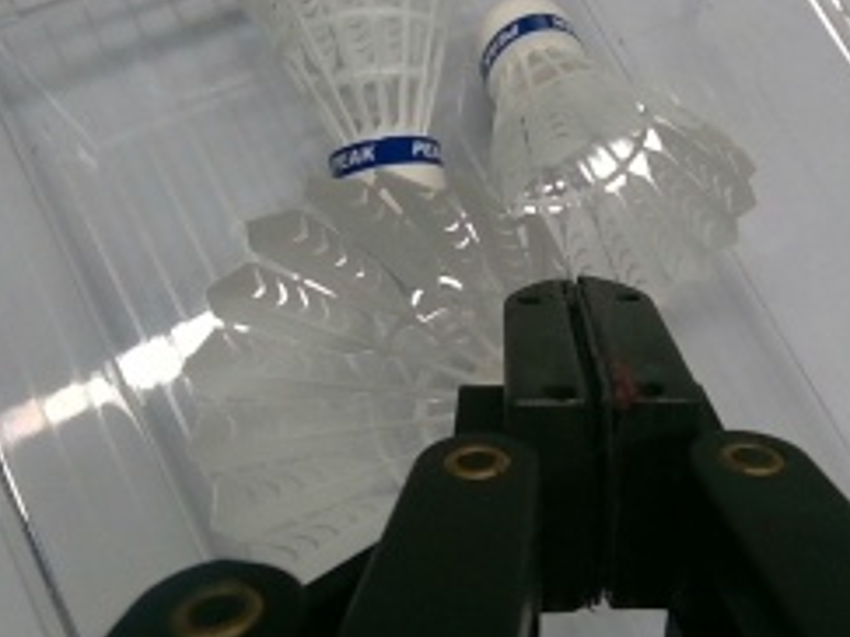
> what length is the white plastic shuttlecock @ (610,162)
6.8 cm
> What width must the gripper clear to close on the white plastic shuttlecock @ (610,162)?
3.2 cm
